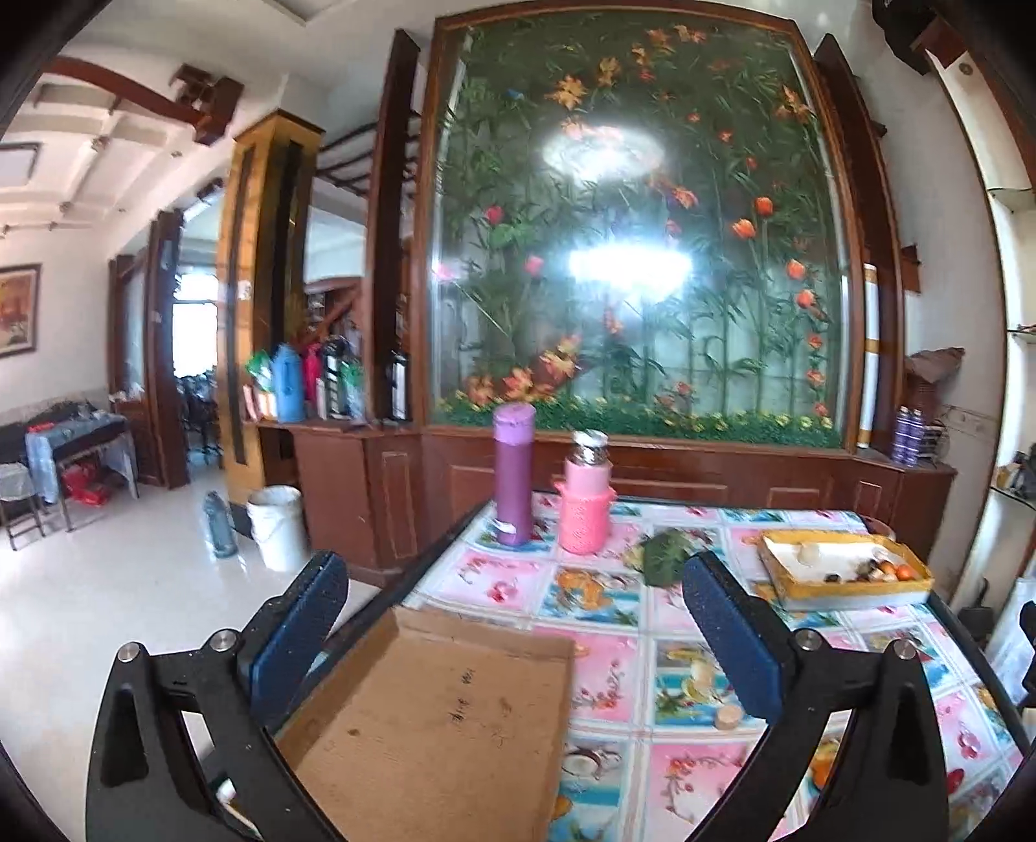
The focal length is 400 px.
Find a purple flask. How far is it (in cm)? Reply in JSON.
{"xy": [516, 419], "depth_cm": 59.2}
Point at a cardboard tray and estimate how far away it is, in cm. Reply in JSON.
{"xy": [433, 735], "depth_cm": 26.8}
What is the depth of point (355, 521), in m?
1.631
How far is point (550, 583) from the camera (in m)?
0.529
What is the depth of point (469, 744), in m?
0.262
